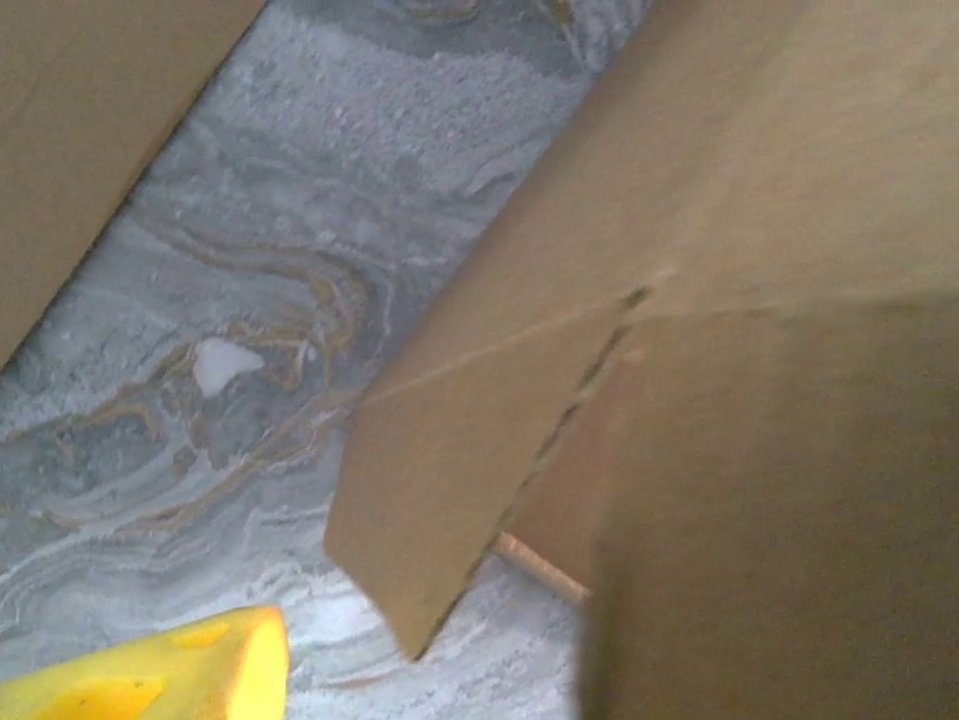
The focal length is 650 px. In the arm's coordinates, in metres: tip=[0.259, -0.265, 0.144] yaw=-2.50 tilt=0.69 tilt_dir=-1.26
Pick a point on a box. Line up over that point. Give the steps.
Box: pixel (56, 94)
Where the gripper would land: (375, 576)
Error right in the image ≈ -0.107 m
Error up in the image ≈ 0.151 m
Image right, in the arm's axes = (cos(yaw), sin(yaw)) = (cos(-2.50), sin(-2.50)) = (-0.801, -0.598)
Image up, in the arm's axes = (-sin(yaw), cos(yaw)) = (0.598, -0.801)
Move = error right · image right + error up · image up = -0.107 · (-0.801, -0.598) + 0.151 · (0.598, -0.801) = (0.176, -0.057) m
New position = tip + move = (0.259, -0.265) + (0.176, -0.057) = (0.435, -0.322) m
Distance to move = √(0.176² + (-0.057)²) = 0.185 m
Already lined up (within 0.02 m)? 0.185 ≥ 0.02, so no
